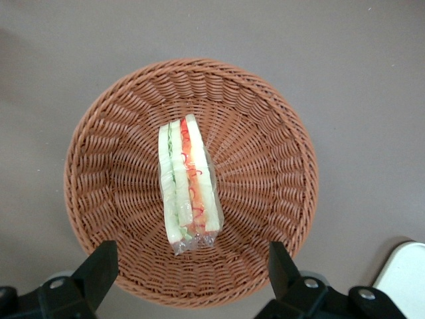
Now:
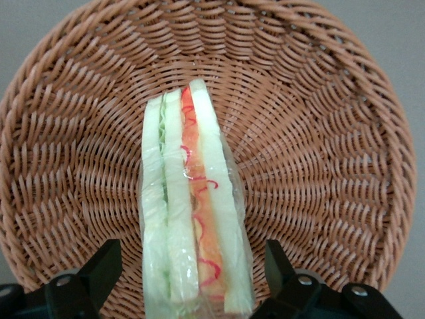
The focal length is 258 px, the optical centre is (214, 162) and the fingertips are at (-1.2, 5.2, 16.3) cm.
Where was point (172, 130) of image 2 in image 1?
[176, 144]
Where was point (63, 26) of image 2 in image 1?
[114, 87]
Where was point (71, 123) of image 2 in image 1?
[110, 141]
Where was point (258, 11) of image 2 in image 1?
[224, 78]
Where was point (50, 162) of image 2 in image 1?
[97, 166]
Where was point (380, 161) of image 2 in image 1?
[298, 160]
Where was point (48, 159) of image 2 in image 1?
[96, 164]
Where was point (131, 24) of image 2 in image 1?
[151, 84]
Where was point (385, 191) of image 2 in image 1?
[302, 178]
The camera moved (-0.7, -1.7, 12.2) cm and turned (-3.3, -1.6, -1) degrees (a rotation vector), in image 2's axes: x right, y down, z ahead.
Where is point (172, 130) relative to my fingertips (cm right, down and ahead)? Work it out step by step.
In image 1: (176, 144)
Lens distortion: small
Corrected for the turn = (176, 144) rotated by (3.3, 1.6, 1) degrees = (184, 128)
Disparity in x = 184 − 172 = 12 px
Pixels from centre = 184 − 214 = -30 px
Depth = (focal length × move right − pixels from centre × move ahead) ÷ disparity = (258 × (-0.7) − (-30) × 12.2) ÷ 12 = (-180.6 − (-366)) ÷ 12 = 185.4 ÷ 12 = 15.5 cm
Right of the camera = (x − centre x) × depth ÷ focal length = (172 − 214) × 15.5 ÷ 258 = -2.5 cm
Down from the camera = (y − centre y) × depth ÷ focal length = (130 − 162) × 15.5 ÷ 258 = -1.9 cm
Offset = (right, down, depth) − fingertips = (-2.5, -1.9, 15.5) − (-1.2, 5.2, 16.3) = (-1.3, -7.1, -0.8) cm
Would closing now pinch that exact spot? no
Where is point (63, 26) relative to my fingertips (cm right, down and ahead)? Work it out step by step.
In image 1: (114, 87)
Lens distortion: small
Corrected for the turn = (114, 87) rotated by (3.3, 1.6, 1) degrees = (122, 70)
Disparity in x = 122 − 63 = 59 px
Pixels from centre = 122 − 214 = -92 px
Depth = (focal length × move right − pixels from centre × move ahead) ÷ disparity = (258 × (-0.7) − (-92) × 12.2) ÷ 59 = (-180.6 − (-1122.4)) ÷ 59 = 941.8 ÷ 59 = 16.0 cm
Right of the camera = (x − centre x) × depth ÷ focal length = (63 − 214) × 16.0 ÷ 258 = -9.4 cm
Down from the camera = (y − centre y) × depth ÷ focal length = (26 − 162) × 16.0 ÷ 258 = -8.4 cm
Offset = (right, down, depth) − fingertips = (-9.4, -8.4, 16.0) − (-1.2, 5.2, 16.3) = (-8.2, -13.6, -0.3) cm
Would closing now pinch that exact spot? no
